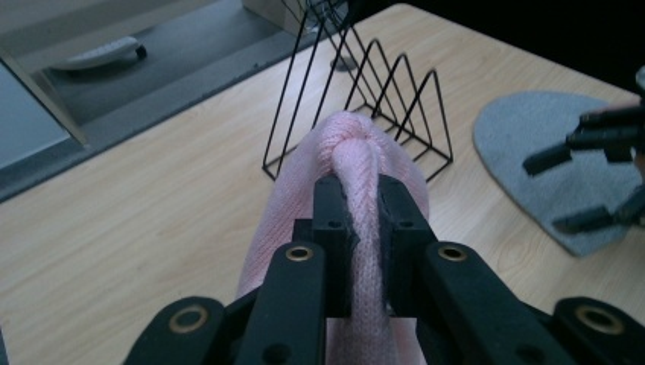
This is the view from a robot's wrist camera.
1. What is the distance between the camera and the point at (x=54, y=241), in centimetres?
Approximately 38.4 cm
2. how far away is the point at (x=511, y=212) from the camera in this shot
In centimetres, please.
Approximately 37.6 cm
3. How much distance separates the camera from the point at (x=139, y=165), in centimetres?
Approximately 45.1 cm
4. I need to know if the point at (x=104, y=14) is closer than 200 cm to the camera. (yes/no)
Yes
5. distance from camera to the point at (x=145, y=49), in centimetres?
Approximately 172.6 cm
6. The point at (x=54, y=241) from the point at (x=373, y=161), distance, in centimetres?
Approximately 44.4 cm
